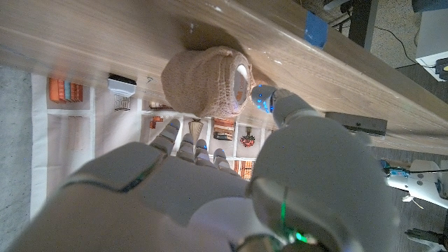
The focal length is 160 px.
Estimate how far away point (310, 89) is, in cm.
20.8
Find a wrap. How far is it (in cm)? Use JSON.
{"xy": [204, 80], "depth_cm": 12.8}
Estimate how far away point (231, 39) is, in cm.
13.3
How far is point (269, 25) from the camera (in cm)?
11.0
